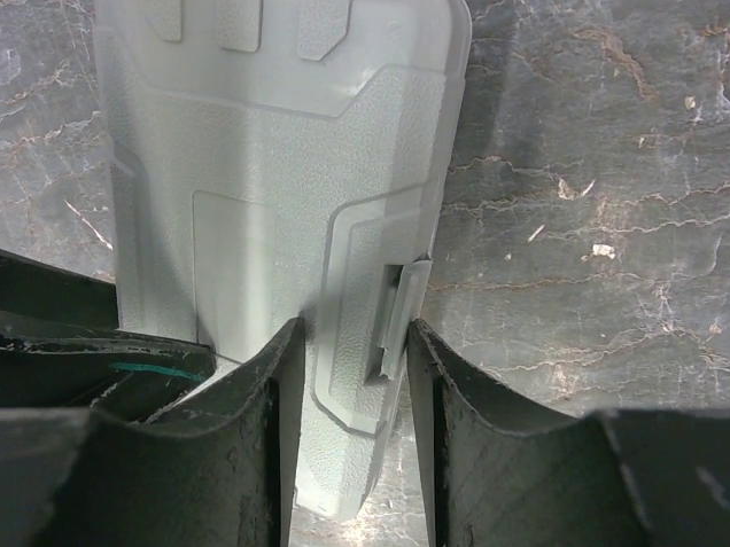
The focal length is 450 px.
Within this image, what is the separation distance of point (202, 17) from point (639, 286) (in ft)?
0.541

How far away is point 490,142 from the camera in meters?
0.158

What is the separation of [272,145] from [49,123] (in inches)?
6.33

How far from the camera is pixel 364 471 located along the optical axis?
168 mm

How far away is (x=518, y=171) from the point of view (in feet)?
0.519

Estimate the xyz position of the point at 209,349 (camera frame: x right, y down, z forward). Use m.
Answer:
(-0.058, 0.028, 0.167)

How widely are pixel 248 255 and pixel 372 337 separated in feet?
0.160

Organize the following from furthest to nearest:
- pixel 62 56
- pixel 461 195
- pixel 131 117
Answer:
pixel 62 56 → pixel 461 195 → pixel 131 117

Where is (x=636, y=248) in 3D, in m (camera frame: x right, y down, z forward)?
(0.093, -0.009, 0.154)

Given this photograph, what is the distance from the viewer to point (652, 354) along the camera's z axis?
16.4cm

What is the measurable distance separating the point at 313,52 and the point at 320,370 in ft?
0.321

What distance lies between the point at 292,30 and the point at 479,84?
68mm

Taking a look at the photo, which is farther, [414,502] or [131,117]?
[414,502]

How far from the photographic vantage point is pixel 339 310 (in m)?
0.142

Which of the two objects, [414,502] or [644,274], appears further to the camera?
[414,502]

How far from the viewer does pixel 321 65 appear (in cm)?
11.8

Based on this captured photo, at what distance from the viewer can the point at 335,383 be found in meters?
0.152

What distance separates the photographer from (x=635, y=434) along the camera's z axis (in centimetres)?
3.4

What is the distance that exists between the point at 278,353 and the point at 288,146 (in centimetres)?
6.0

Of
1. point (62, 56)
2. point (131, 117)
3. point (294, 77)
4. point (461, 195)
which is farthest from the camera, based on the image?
point (62, 56)

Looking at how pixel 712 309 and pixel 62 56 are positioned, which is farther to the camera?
pixel 62 56

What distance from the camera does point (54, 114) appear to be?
0.217 metres

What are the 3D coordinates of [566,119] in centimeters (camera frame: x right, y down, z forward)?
(6.6, -5.1, 14.8)
